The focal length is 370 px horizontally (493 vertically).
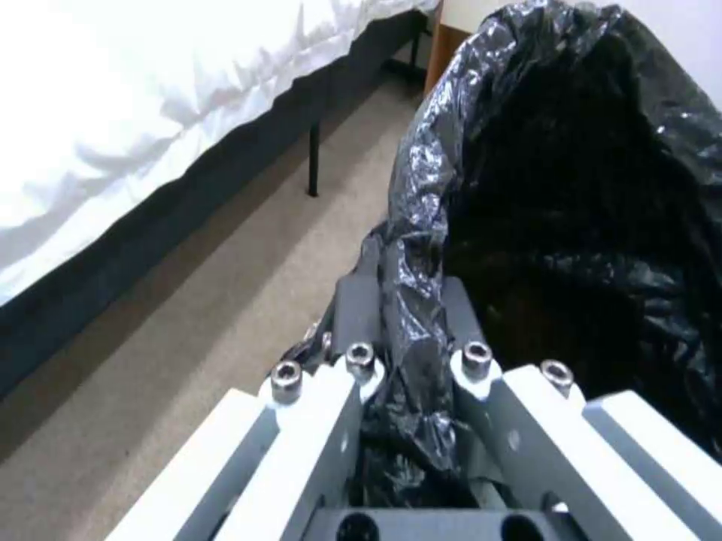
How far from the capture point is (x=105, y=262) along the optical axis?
446mm

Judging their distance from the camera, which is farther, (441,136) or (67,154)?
(67,154)

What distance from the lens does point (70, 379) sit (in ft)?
2.06

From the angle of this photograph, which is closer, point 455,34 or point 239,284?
point 239,284

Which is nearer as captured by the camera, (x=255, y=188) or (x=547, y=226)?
(x=547, y=226)

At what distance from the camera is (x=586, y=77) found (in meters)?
0.15

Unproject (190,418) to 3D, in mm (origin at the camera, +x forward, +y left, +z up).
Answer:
(614, 285, -188)

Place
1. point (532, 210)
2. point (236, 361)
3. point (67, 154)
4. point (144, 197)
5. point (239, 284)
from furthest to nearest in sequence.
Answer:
point (239, 284), point (236, 361), point (144, 197), point (67, 154), point (532, 210)

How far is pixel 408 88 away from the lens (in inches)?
67.70

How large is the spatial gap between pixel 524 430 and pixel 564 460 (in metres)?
0.01

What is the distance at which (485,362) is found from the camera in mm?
92

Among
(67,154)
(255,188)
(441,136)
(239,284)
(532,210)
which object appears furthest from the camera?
(255,188)

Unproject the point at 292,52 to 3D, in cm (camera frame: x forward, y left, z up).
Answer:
(63.1, 11.8, 28.1)

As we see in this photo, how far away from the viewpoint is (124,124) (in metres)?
0.39

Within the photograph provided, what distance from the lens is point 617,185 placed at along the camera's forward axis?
0.17 meters

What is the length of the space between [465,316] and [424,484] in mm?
38

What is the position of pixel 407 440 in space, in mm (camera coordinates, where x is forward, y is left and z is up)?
(90, -11, -31)

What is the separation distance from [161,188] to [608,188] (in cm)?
50.8

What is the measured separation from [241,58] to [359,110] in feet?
3.32

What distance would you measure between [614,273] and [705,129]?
0.195 ft

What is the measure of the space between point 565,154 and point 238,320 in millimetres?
690

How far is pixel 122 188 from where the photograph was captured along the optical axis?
0.42 metres

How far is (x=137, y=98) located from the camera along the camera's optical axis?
0.40 metres
